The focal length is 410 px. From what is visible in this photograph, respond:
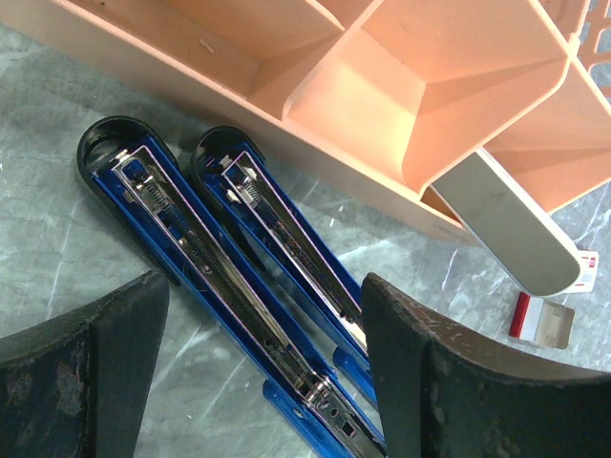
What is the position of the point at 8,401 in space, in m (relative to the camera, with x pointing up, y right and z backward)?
(-0.026, -0.045, -0.058)

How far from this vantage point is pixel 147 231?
13.8 cm

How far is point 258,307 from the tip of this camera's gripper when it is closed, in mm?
23

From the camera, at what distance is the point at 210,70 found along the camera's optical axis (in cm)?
15.3

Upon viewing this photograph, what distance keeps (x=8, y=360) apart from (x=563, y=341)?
16.43 inches

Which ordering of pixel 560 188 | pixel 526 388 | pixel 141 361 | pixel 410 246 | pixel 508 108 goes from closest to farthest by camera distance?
1. pixel 526 388
2. pixel 141 361
3. pixel 508 108
4. pixel 560 188
5. pixel 410 246

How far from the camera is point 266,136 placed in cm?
15.8

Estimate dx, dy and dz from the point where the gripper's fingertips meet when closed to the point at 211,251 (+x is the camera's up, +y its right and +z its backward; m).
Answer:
(0.010, -0.020, -0.003)

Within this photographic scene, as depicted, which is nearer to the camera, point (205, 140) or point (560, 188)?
point (205, 140)

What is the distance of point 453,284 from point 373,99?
15.6 cm

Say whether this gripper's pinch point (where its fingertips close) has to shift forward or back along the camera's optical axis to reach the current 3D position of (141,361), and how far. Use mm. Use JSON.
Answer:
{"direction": "back", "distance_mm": 31}

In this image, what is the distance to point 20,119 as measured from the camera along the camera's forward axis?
128 millimetres

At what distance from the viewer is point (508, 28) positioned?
0.149 meters

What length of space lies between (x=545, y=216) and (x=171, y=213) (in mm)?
170

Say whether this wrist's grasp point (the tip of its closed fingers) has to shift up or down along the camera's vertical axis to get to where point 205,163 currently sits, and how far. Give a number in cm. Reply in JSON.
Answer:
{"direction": "up", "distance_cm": 4.2}

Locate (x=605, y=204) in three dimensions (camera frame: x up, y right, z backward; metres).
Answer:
(0.024, 0.300, -0.429)

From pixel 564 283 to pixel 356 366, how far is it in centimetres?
10.7

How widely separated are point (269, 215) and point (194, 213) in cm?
3.0

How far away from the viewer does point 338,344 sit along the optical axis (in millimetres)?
208

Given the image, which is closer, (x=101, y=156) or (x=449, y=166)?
(x=101, y=156)

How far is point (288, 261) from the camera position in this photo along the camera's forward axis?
0.565ft

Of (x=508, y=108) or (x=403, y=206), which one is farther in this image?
(x=403, y=206)

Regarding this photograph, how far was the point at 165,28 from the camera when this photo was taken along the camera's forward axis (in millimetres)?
142

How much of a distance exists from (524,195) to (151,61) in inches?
6.77

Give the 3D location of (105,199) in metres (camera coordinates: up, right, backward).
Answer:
(0.009, -0.064, -0.127)

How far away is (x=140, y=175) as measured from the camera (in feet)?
0.433

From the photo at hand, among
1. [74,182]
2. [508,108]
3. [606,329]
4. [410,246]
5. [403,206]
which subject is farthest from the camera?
[606,329]
